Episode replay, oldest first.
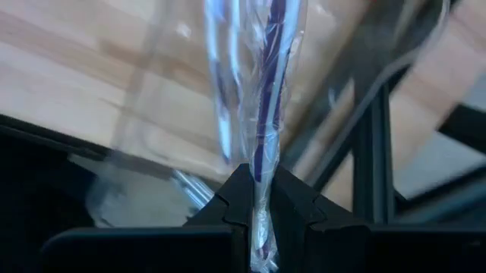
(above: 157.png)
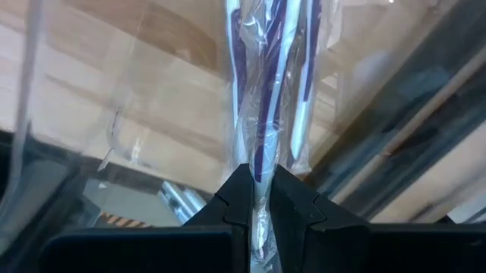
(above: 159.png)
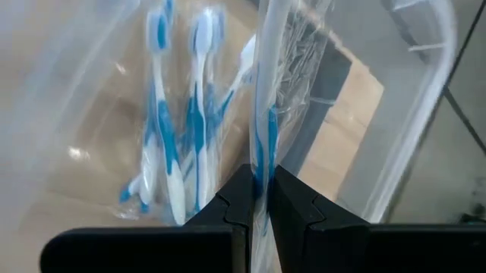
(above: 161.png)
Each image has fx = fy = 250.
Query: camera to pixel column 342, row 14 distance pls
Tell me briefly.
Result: 28.9 cm.
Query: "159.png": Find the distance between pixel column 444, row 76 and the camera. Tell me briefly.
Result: Roughly 15.5 cm from the viewpoint.
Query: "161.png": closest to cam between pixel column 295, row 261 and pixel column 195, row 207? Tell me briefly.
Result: Pixel column 295, row 261.
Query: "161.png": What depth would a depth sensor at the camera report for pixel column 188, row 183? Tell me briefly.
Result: Approximately 21.4 cm.
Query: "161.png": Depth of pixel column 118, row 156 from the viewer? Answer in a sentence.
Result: I'd estimate 20.9 cm.
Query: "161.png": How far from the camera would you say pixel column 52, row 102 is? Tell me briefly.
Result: Somewhere near 18.2 cm.
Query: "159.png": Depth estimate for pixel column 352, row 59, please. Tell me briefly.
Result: Around 15.7 cm.
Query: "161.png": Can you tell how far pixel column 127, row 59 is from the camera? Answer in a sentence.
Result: It's 19.9 cm away.
